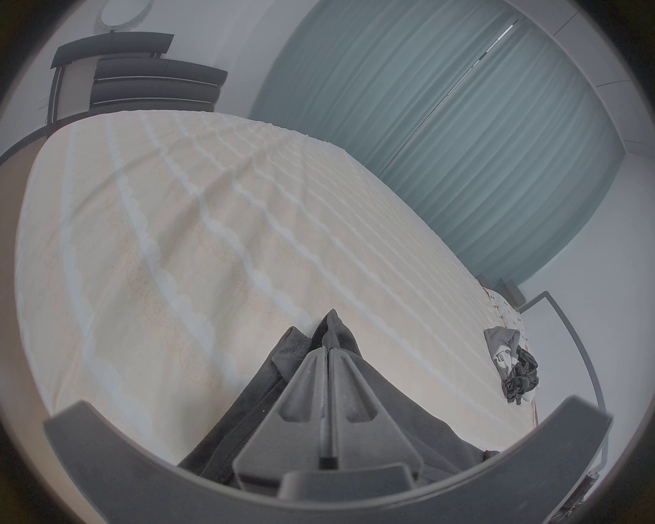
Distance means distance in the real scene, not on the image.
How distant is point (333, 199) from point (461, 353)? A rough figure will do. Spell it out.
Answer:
forty-six centimetres
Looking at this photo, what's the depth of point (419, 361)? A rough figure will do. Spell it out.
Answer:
twenty-two centimetres
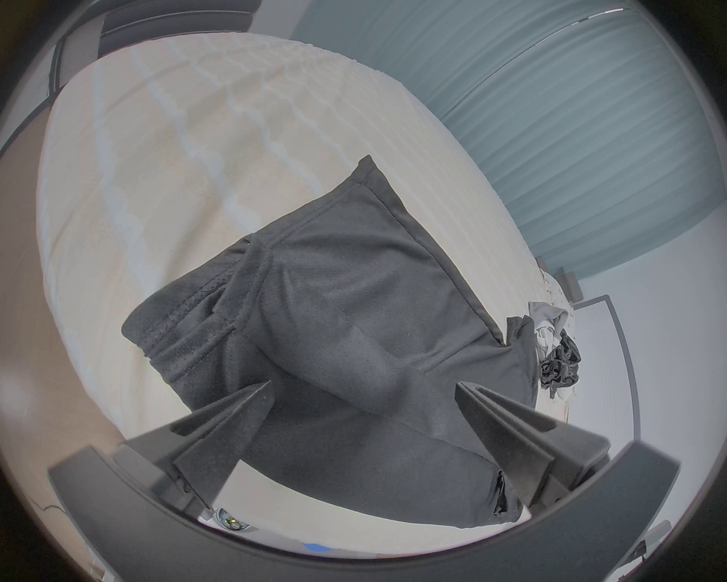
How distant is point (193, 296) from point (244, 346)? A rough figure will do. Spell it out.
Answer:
four centimetres
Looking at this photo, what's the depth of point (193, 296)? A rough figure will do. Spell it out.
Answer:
eight centimetres
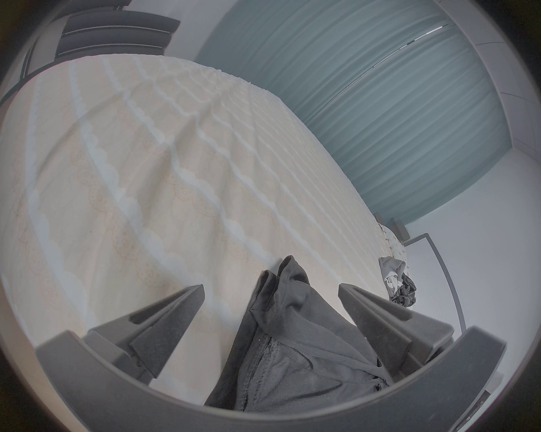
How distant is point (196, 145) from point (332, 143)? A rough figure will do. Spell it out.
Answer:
one hundred forty-nine centimetres
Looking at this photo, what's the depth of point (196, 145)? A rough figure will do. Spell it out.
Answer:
eighteen centimetres
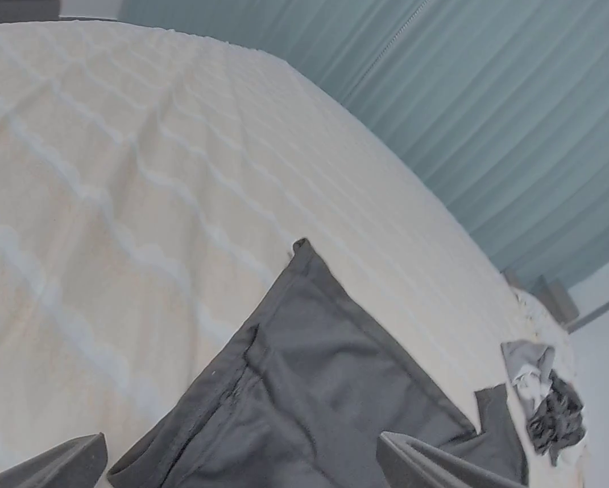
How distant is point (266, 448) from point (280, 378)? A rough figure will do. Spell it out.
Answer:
five centimetres
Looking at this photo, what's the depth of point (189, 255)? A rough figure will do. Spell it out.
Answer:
twenty-one centimetres
